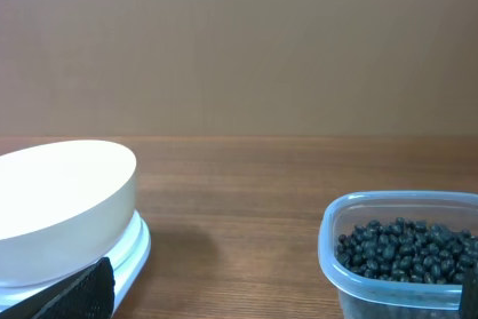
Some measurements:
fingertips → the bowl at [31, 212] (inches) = 15
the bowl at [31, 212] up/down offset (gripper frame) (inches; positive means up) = -6
